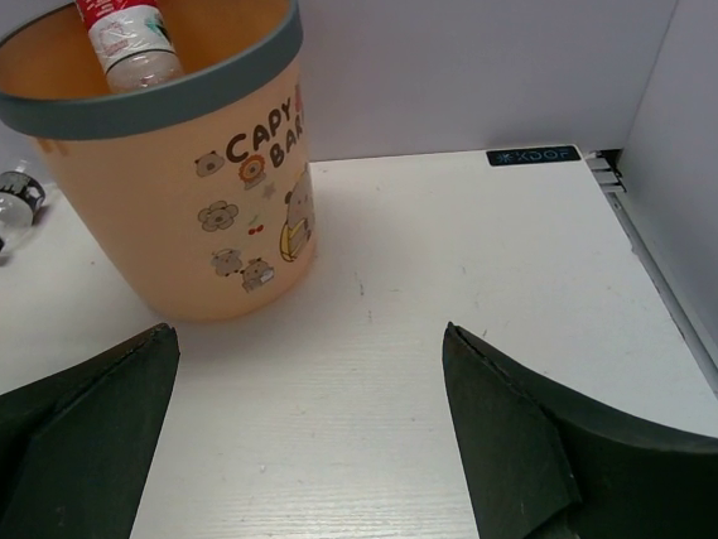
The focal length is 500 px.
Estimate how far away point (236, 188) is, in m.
0.380
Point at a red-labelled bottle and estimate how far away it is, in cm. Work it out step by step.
Location: (117, 6)
Opposite edges: (89, 37), (158, 9)
Size in the image = sqrt((158 - 89)**2 + (37 - 9)**2) = 74 px
Real size ~ 5.9 cm
Distance = focal length * real size / size in the image = 500 * 5.9 / 74 = 39.9 cm
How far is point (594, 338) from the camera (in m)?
0.426
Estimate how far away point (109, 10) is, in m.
0.388
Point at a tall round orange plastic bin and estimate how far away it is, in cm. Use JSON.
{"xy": [184, 173], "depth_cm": 34.9}
